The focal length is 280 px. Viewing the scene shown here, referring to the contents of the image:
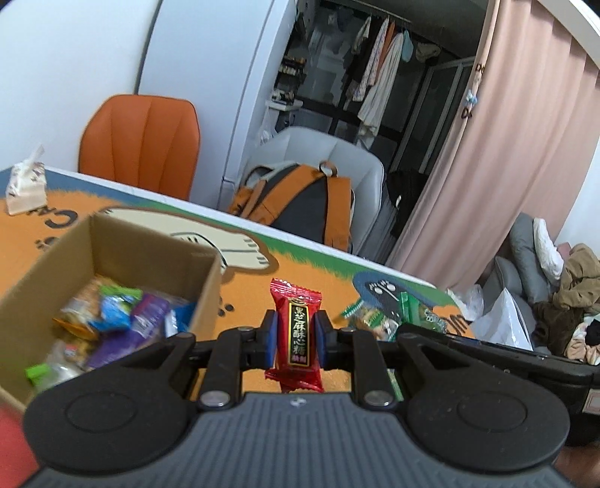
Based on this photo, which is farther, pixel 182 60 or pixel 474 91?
pixel 474 91

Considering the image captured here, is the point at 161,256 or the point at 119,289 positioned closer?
the point at 119,289

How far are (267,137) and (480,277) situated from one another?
1.833 meters

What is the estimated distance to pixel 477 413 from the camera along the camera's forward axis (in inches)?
1.84

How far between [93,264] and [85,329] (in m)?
0.099

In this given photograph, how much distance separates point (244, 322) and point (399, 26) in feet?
9.242

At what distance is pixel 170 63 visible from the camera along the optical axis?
837 millimetres

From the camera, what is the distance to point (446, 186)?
142.0 centimetres

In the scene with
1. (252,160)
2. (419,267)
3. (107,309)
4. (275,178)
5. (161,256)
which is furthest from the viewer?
(419,267)

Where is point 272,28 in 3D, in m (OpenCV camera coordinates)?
(-0.092, -0.816, 0.786)

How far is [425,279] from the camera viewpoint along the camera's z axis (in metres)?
1.762

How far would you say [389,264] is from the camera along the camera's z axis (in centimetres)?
175.0

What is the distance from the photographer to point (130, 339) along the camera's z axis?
0.650 feet

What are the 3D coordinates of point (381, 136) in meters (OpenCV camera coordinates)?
(0.968, -1.306, 2.926)

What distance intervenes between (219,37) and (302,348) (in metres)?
1.121

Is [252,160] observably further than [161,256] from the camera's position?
Yes

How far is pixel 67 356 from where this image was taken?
15.9 cm

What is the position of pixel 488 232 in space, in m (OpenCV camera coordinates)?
(1.293, -0.125, 1.570)

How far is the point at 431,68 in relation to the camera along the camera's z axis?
7.758 ft

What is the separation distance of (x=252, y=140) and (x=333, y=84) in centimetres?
222.6

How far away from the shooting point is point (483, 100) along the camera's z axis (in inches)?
45.10

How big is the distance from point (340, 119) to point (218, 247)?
9.651 feet

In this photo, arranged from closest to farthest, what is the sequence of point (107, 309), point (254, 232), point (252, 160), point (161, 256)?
point (107, 309) → point (161, 256) → point (254, 232) → point (252, 160)
